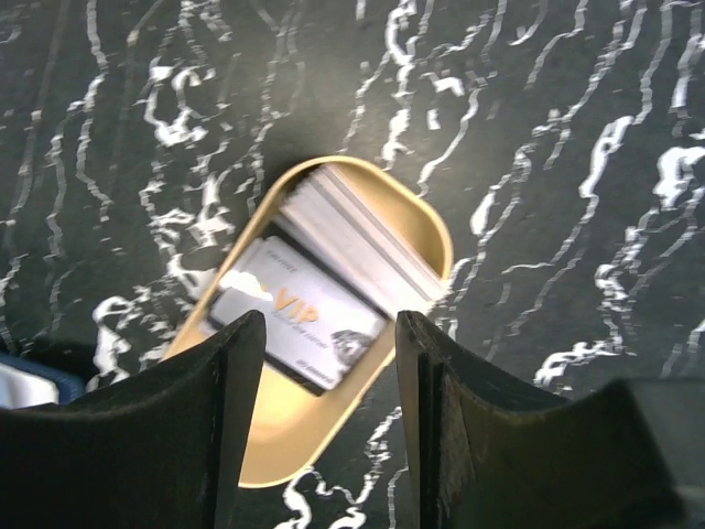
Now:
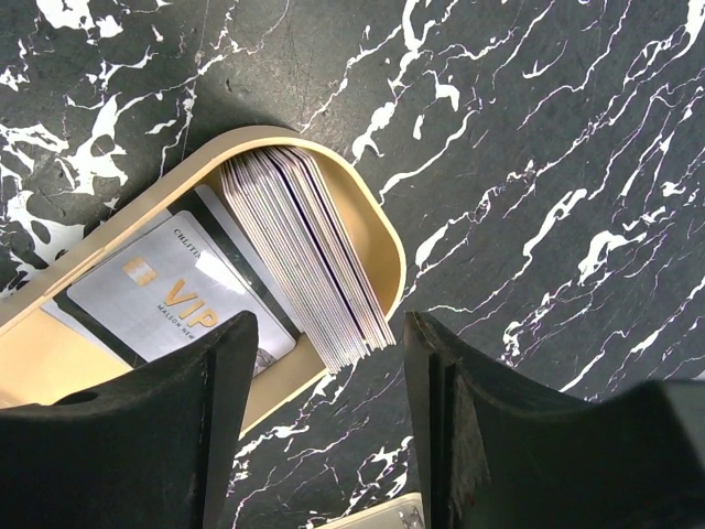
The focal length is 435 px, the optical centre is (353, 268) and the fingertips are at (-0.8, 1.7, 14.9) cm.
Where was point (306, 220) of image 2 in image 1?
[344, 215]
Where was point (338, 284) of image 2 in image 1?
[392, 265]
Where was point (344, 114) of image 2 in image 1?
[368, 131]
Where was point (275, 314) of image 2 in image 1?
[363, 300]
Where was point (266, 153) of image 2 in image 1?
[307, 176]
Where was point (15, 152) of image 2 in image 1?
[167, 230]
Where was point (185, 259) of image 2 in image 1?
[282, 271]
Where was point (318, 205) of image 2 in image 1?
[348, 200]
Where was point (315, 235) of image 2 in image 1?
[355, 227]
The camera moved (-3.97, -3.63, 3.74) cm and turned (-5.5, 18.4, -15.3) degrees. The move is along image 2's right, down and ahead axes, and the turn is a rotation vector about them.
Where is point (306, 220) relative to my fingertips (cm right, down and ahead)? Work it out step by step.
In image 1: (344, 215)
Lens distortion: small
Without the rotation = (344, 215) rotated by (5.5, -18.4, 15.3) degrees = (220, 148)
Disparity in x = 220 - 306 = -86 px
Pixels from centre = 220 - 353 = -133 px
Depth = (focal length * move right - pixels from centre * move ahead) / disparity = (435 * (-3.97) - (-133) * 3.74) / (-86) = (-1726.95 - (-497.42)) / (-86) = -1229.53 / (-86) = 14.3 cm
Right of the camera = (x - centre x) * depth / focal length = (306 - 353) * 14.3 / 435 = -1.5 cm
Down from the camera = (y - centre y) * depth / focal length = (220 - 268) * 14.3 / 435 = -1.6 cm
From the fingertips = (right, down, depth) - fingertips = (-1.5, -1.6, 14.3) - (-0.8, 1.7, 14.9) = (-0.7, -3.3, -0.6) cm
Between the fingers? no
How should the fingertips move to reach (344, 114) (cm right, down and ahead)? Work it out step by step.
In image 1: (368, 131)
Lens distortion: small
Without the rotation = (368, 131) rotated by (5.5, -18.4, 15.3) degrees = (269, 69)
Disparity in x = 269 - 344 = -75 px
Pixels from centre = 269 - 353 = -84 px
Depth = (focal length * move right - pixels from centre * move ahead) / disparity = (435 * (-3.97) - (-84) * 3.74) / (-75) = (-1726.95 - (-314.16)) / (-75) = -1412.79 / (-75) = 18.8 cm
Right of the camera = (x - centre x) * depth / focal length = (344 - 353) * 18.8 / 435 = -0.4 cm
Down from the camera = (y - centre y) * depth / focal length = (114 - 268) * 18.8 / 435 = -6.7 cm
From the fingertips = (right, down, depth) - fingertips = (-0.4, -6.7, 18.8) - (-0.8, 1.7, 14.9) = (0.4, -8.4, 3.9) cm
Between the fingers? no
